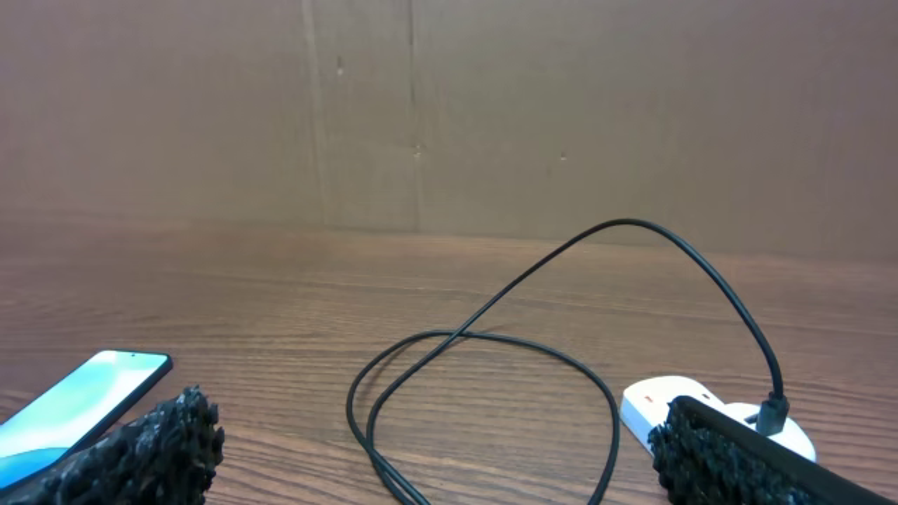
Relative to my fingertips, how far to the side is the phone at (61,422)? Left: 11.3 inches.
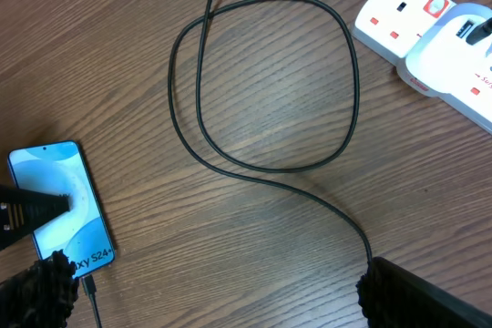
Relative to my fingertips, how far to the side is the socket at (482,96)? Right: 8.9 inches.
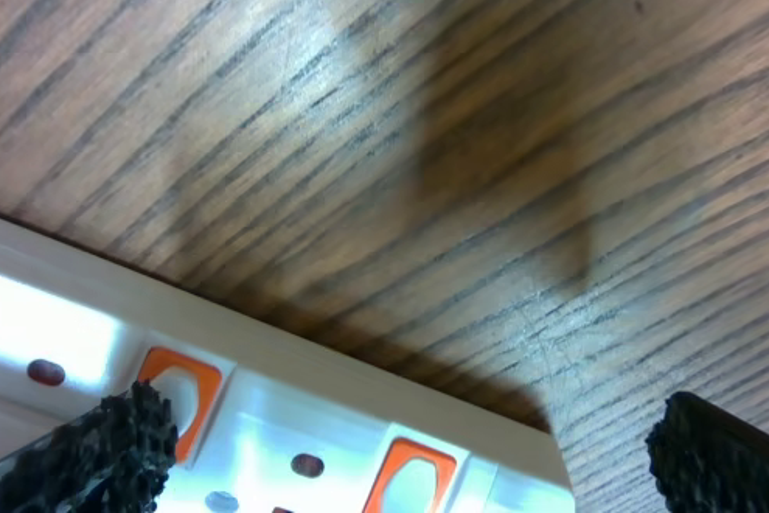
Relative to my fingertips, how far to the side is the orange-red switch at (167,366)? Left: 2.0 inches.
